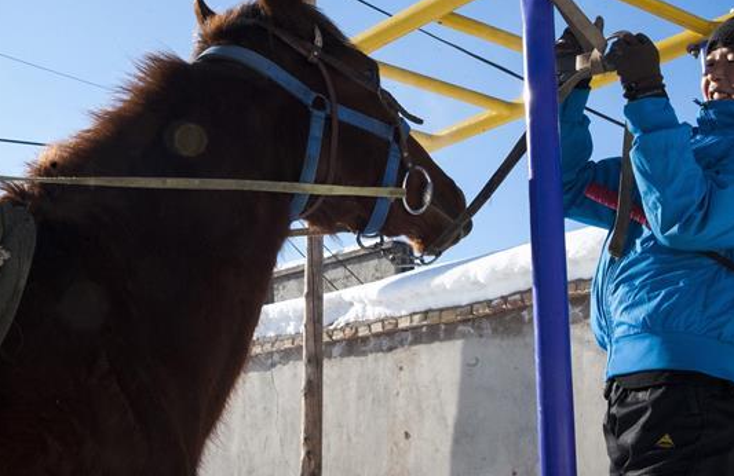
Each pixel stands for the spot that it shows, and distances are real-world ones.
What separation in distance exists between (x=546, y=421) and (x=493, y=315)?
367 centimetres

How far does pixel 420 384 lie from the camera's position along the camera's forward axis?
622 cm

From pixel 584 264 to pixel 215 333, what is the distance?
3.44 m

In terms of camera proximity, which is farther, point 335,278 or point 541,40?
point 335,278

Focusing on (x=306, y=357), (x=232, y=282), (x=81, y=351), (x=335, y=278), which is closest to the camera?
(x=81, y=351)

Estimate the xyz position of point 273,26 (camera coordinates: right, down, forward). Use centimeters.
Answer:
(-26, -59, 240)

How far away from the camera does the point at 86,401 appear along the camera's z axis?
173cm

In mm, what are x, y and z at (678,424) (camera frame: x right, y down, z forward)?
(663, 396, 1884)

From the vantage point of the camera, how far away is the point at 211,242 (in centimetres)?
210

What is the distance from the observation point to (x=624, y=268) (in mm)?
2185

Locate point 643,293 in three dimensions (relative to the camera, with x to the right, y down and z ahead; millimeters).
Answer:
(654, 131, 2067)

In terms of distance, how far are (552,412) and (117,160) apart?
1.20m

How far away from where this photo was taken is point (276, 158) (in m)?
2.29

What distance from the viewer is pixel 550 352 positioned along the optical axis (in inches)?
86.4

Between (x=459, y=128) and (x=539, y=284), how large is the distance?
178cm

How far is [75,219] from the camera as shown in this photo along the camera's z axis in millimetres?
1952

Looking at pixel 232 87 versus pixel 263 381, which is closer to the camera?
pixel 232 87

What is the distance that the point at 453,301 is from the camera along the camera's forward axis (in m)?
6.08

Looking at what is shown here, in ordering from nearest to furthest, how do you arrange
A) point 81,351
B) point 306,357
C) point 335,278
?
point 81,351
point 306,357
point 335,278

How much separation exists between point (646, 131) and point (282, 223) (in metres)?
0.94

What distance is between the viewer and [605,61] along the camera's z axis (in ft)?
7.38

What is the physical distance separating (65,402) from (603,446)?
3.80m

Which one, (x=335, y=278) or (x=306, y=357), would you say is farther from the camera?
(x=335, y=278)
